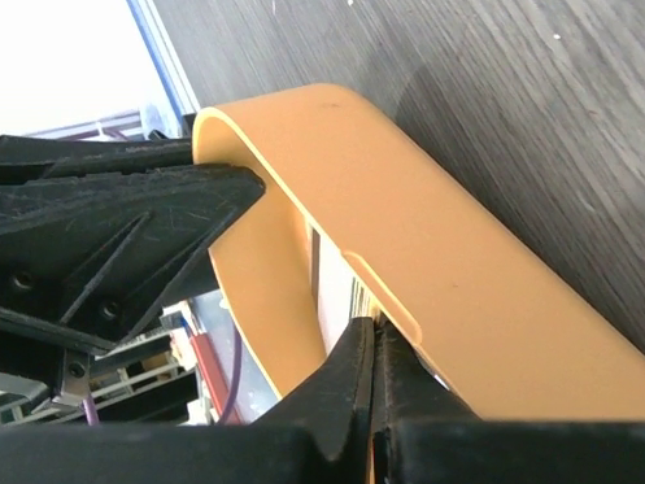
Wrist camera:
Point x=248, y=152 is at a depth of 183 mm.
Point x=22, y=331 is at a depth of 187 mm.
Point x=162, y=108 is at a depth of 543 mm.
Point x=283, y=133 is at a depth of 140 mm.
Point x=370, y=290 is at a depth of 107 mm.
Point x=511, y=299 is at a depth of 104 mm.
